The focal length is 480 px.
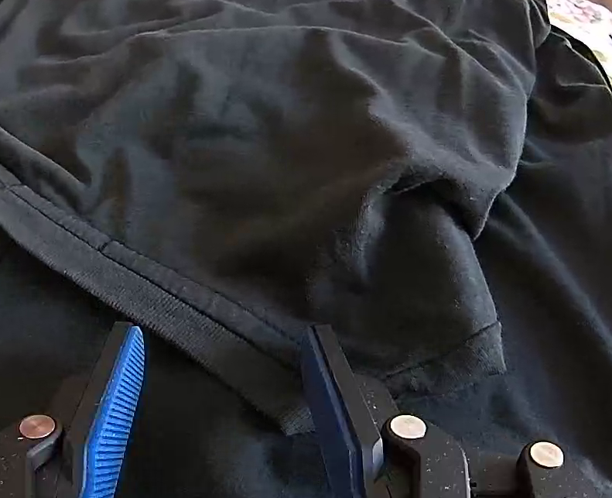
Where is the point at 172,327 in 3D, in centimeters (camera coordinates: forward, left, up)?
(15.8, 4.5, -2.7)

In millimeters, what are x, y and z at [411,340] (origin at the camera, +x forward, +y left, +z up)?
(161, -37, -31)

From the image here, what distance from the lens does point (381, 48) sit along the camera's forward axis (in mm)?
250

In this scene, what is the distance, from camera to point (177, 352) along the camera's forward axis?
0.514 feet

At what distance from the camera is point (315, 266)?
0.579ft

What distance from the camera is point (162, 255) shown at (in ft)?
0.589

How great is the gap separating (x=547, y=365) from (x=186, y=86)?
0.698 ft

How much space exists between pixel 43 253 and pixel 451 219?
0.525 ft

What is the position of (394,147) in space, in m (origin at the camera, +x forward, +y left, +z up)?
(0.193, -0.037, 0.041)

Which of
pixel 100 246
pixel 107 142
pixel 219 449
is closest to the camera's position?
pixel 219 449

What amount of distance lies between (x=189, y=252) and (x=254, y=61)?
0.398 ft

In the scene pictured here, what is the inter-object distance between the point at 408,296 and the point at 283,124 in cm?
10.6

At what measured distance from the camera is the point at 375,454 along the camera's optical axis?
3.02 inches

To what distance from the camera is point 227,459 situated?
0.134m

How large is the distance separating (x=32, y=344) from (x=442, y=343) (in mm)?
144

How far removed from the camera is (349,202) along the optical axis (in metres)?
0.179

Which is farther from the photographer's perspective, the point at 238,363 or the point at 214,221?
the point at 214,221

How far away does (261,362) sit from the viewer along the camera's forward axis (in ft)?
0.507

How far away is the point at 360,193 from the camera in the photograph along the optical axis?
0.180m

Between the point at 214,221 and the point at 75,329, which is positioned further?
the point at 214,221

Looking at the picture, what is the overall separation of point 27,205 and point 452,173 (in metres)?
0.179

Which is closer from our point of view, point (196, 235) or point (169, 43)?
point (196, 235)

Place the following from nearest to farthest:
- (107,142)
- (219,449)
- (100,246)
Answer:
(219,449) → (100,246) → (107,142)
